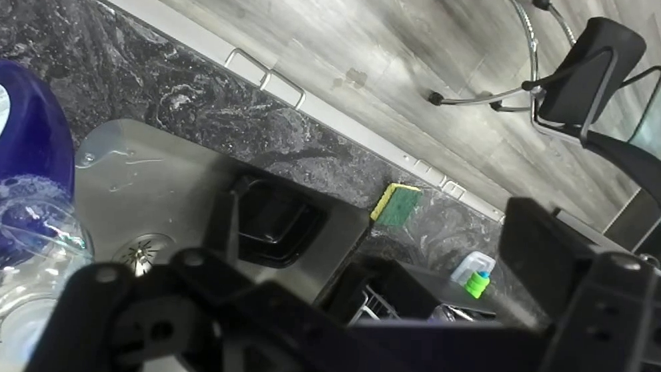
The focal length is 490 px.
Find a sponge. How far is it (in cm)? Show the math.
Position in the image: (397, 204)
Edges: (384, 224), (408, 186)
Size in pixels = sqrt((408 - 384)^2 + (224 - 186)^2) = 45 px
Actual size: about 8.0 cm
Depth = focal length * actual size / size in pixels = 490 * 8.0 / 45 = 87.1 cm
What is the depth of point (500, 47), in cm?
238.7
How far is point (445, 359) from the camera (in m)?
0.087
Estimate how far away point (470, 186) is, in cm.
305.3
